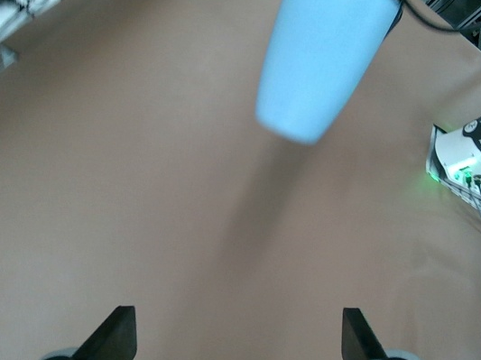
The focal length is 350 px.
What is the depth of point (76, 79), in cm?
63.9
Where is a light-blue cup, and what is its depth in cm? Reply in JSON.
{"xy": [335, 19], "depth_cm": 20.4}
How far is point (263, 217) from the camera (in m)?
0.69
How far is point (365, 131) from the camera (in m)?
0.92
